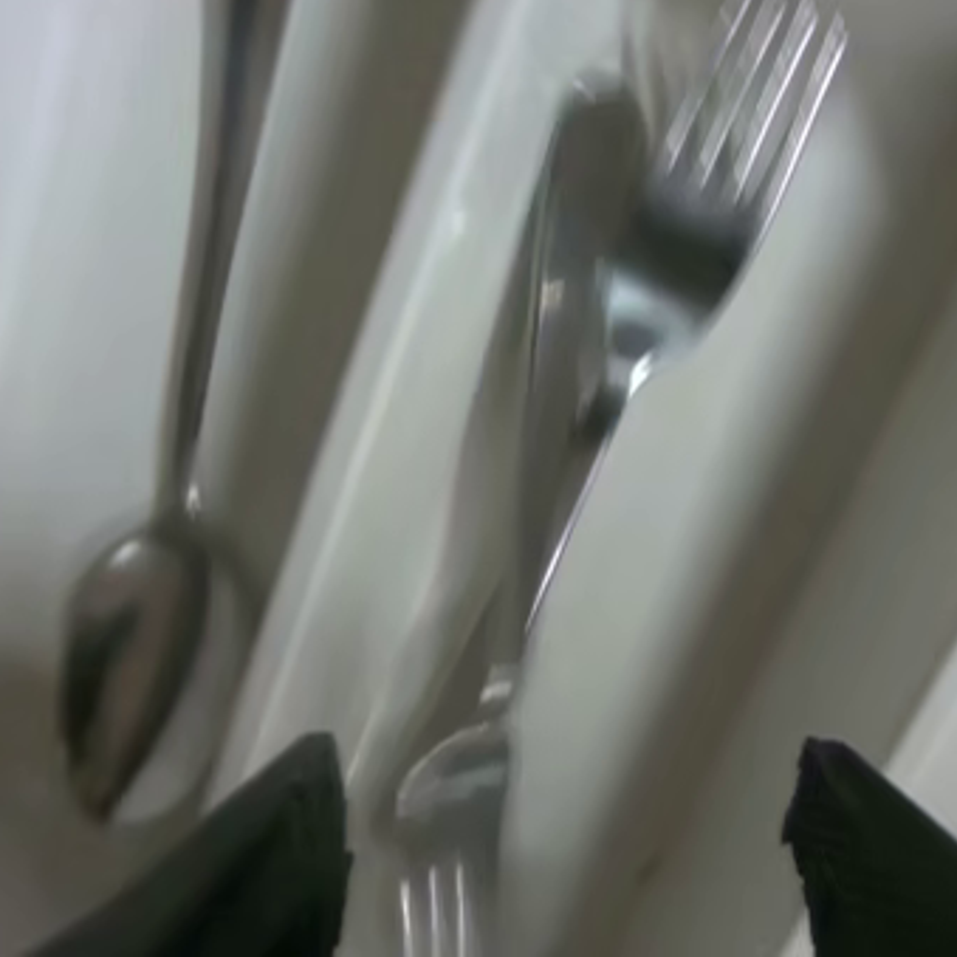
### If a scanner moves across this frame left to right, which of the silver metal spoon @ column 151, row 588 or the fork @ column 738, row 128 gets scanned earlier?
the silver metal spoon

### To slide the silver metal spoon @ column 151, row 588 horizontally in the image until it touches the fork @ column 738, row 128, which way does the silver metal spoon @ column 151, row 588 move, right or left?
right

